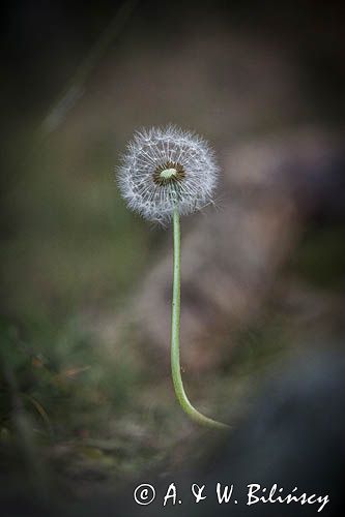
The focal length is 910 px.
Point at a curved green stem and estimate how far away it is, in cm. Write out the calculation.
Pixel: (175, 336)
Edge pixels: (175, 210), (192, 419)
Span in pixels = √((192 - 175)² + (419 - 210)²) = 210 px
True span ≈ 8.7 cm
Distance from the camera = focal length × true span / span in pixels = 910 × 8.7 / 210 = 37.7 cm
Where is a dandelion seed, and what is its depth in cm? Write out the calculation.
Pixel: (166, 196)
Edge pixels: (162, 128), (191, 418)
Span in pixels = √((191 - 162)² + (418 - 128)²) = 291 px
True span ≈ 12.9 cm
Distance from the camera = focal length × true span / span in pixels = 910 × 12.9 / 291 = 40.3 cm
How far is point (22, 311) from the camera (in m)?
0.466
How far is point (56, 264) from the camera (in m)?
0.484
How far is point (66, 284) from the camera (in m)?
0.483
